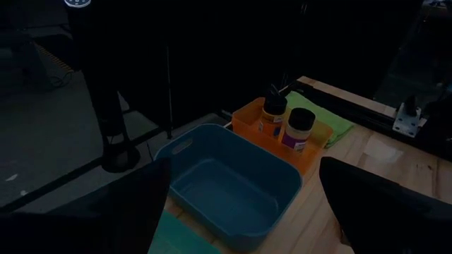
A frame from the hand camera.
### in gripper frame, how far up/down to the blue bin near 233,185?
Down 0.184m.

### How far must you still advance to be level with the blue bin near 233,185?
0.262m.

